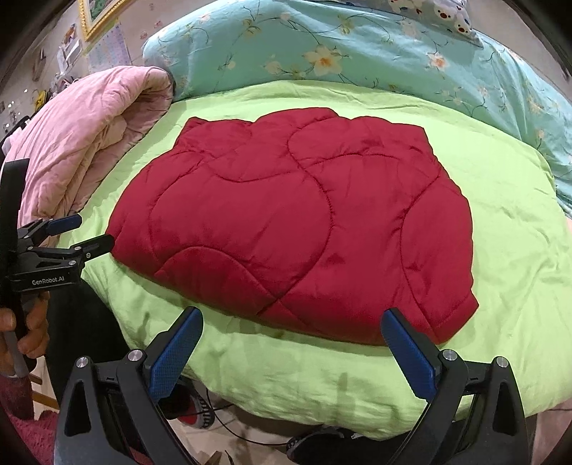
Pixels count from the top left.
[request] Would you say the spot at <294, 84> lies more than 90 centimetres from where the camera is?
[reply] Nope.
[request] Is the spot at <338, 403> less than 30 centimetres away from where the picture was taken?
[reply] Yep.
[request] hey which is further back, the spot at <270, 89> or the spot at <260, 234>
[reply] The spot at <270, 89>.
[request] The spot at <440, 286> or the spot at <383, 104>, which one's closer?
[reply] The spot at <440, 286>.
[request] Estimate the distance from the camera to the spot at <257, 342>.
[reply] Approx. 21.5 centimetres.
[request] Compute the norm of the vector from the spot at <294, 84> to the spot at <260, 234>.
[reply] Approx. 56.1 centimetres.
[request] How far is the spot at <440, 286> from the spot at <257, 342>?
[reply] Approx. 18.5 centimetres.
